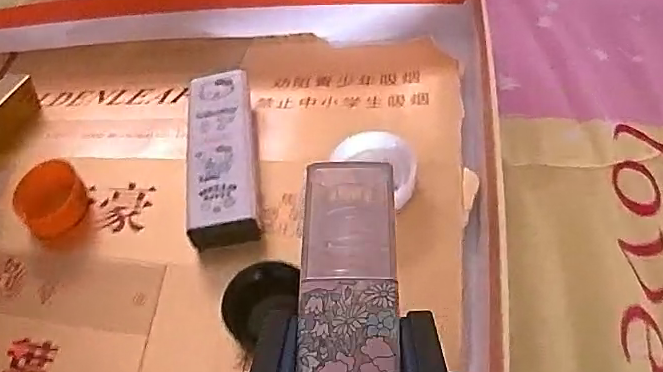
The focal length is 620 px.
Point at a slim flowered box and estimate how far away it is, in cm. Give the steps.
Pixel: (348, 355)
Endpoints: (298, 352), (400, 357)
Size in the image = √((400 - 298)² + (357 - 352)²) = 102 px
True size ≈ 1.9 cm
Distance = focal length · true size / size in the image = 620 · 1.9 / 102 = 11.5 cm
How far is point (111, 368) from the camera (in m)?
0.19
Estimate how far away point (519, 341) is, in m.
0.18
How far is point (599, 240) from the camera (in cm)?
20.8
